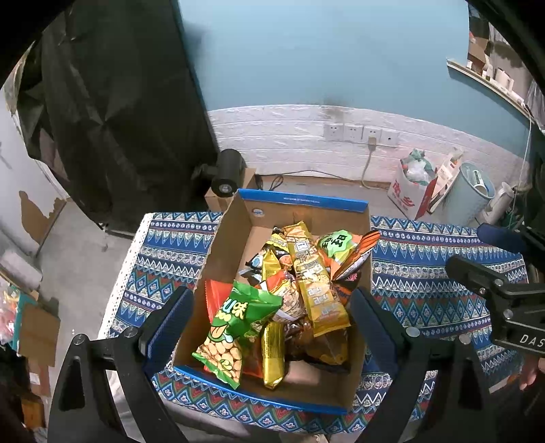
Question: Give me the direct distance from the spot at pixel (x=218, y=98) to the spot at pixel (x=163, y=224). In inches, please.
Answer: Roughly 23.9 in.

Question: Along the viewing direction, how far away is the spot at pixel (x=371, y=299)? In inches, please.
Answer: It's roughly 3.6 in from the lens.

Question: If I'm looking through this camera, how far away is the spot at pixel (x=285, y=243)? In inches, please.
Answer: The spot at pixel (x=285, y=243) sits about 14.8 in away.

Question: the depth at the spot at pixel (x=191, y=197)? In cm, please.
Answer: The spot at pixel (x=191, y=197) sits about 81.9 cm away.

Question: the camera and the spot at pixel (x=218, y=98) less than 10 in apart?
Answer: no

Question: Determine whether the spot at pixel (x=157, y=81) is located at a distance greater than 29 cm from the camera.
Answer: yes

